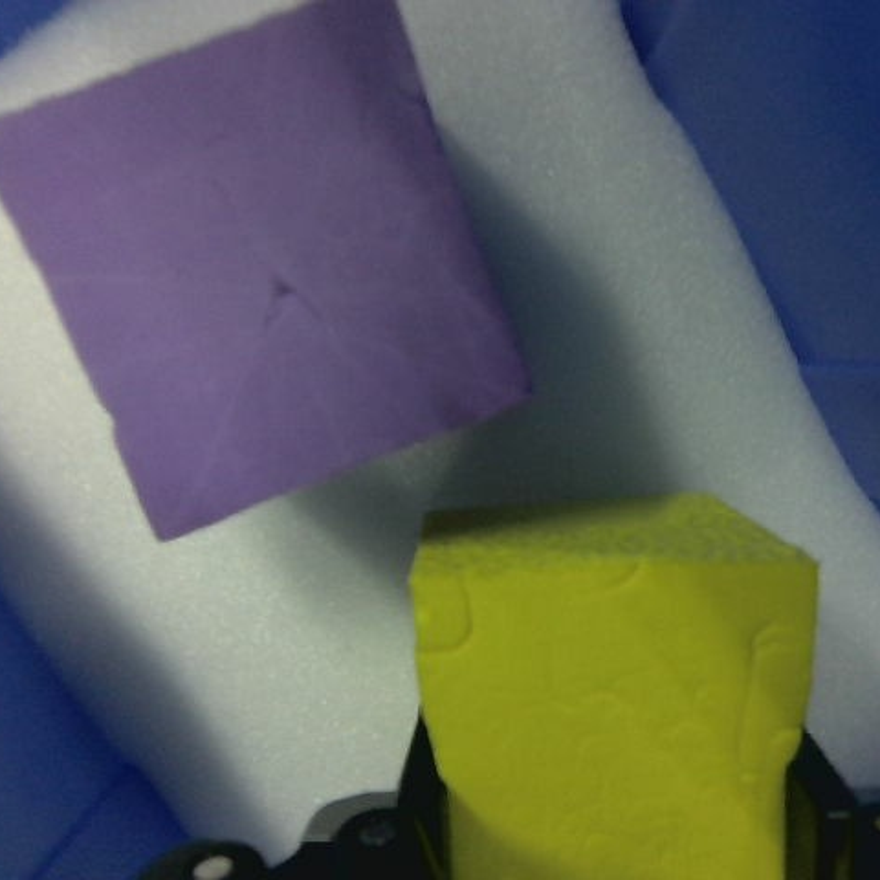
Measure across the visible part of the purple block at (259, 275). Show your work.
Real span ≈ 5.8 cm
Edge pixels: (178, 54), (332, 474)
Apparent span = √((332 − 178)² + (474 − 54)²) = 447 px
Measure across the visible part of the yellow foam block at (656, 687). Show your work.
Real span ≈ 5.5 cm
Edge pixels: (422, 687), (809, 687)
Apparent span = 809 − 422 = 387 px
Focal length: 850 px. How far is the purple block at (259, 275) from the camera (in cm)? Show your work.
Distance = focal length × real span / apparent span = 850 × 5.8 / 447 = 11.0 cm
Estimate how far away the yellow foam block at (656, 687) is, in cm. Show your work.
Distance = focal length × real span / apparent span = 850 × 5.5 / 387 = 12.1 cm
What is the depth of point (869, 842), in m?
0.104
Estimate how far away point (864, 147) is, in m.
0.121
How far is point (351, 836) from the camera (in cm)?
10.9
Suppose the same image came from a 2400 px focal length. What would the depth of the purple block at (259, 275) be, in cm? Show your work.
Distance = focal length × real span / apparent span = 2400 × 5.8 / 447 = 31.1 cm
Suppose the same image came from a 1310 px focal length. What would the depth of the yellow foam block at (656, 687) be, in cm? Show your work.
Distance = focal length × real span / apparent span = 1310 × 5.5 / 387 = 18.6 cm
